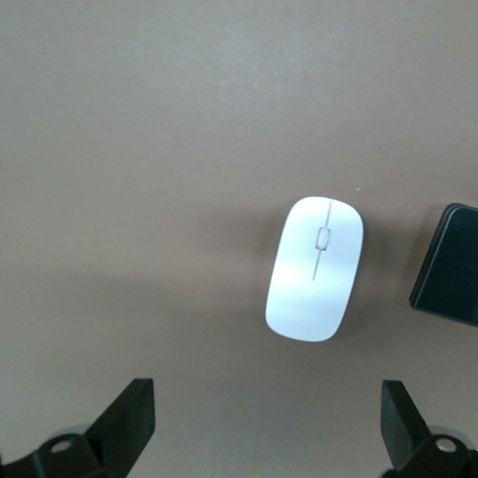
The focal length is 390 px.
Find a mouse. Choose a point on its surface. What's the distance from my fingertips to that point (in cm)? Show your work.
Where the fingertips would meet: at (268, 389), depth ≈ 16.4 cm
Mouse: at (317, 259), depth ≈ 27.7 cm
Forward = object depth − fingertip depth = 27.7 − 16.4 = 11.3 cm
Right of the fingertips ≈ 2.8 cm
Down from the fingertips ≈ -5.1 cm
Distance = √(forward² + right² + down²) = √(11.3² + 2.8² + (-5.1)²) = 12.7 cm
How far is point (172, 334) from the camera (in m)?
0.32
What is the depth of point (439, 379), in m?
0.32
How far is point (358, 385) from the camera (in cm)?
32.5
